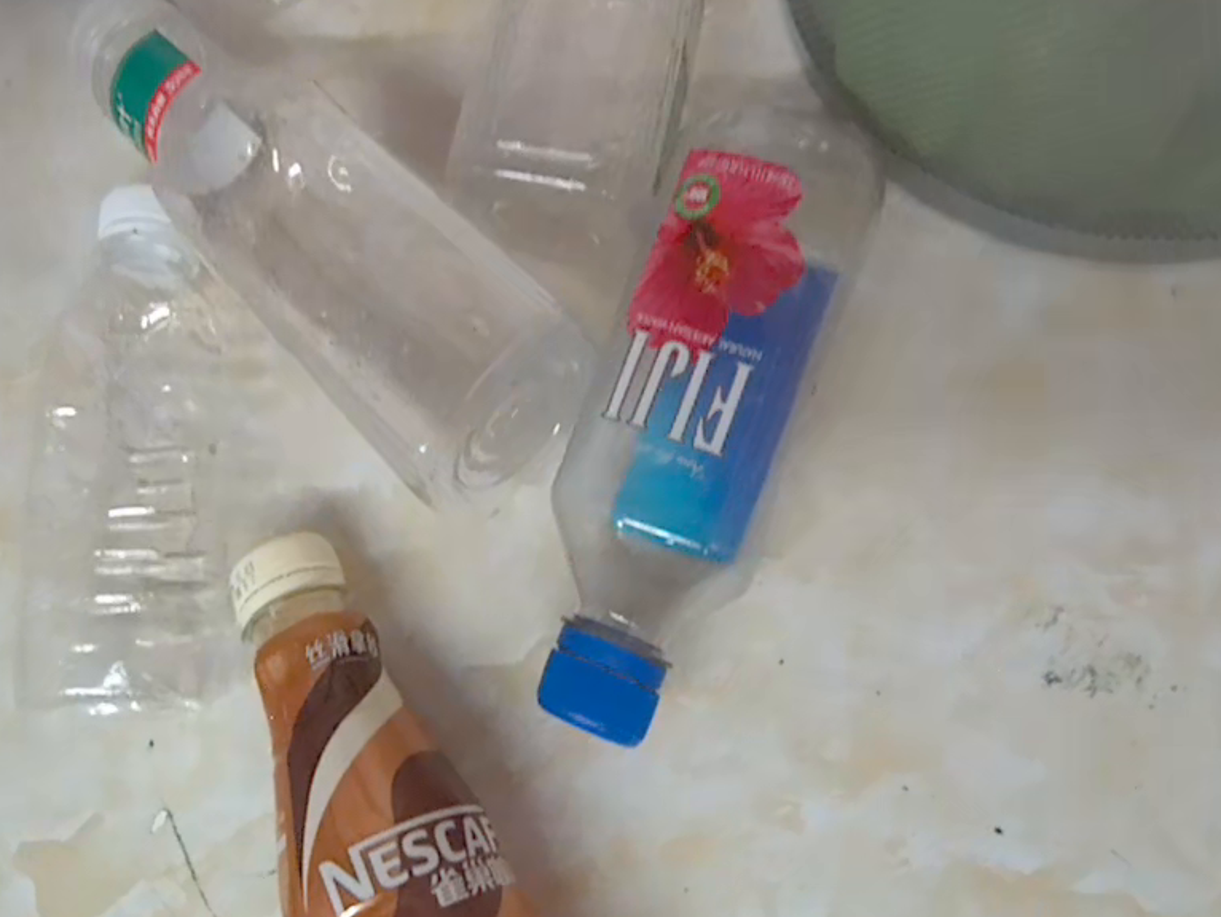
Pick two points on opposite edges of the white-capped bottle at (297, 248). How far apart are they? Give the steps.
Real size ≈ 5.9 cm
Edge pixels: (241, 300), (396, 158)
Apparent size = sqrt((396 - 241)^2 + (300 - 158)^2) = 210 px
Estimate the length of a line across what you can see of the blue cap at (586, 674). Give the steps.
Real size ≈ 3.0 cm
Edge pixels: (548, 657), (657, 708)
Apparent size = sqrt((657 - 548)^2 + (708 - 657)^2) = 120 px
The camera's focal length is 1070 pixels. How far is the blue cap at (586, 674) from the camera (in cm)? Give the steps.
Depth = focal length * real size / apparent size = 1070 * 3.0 / 120 = 26.8 cm
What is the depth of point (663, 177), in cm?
29.4
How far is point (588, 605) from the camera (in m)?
0.30
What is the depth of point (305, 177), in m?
0.30
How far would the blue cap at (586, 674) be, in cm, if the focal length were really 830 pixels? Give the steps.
Depth = focal length * real size / apparent size = 830 * 3.0 / 120 = 20.8 cm
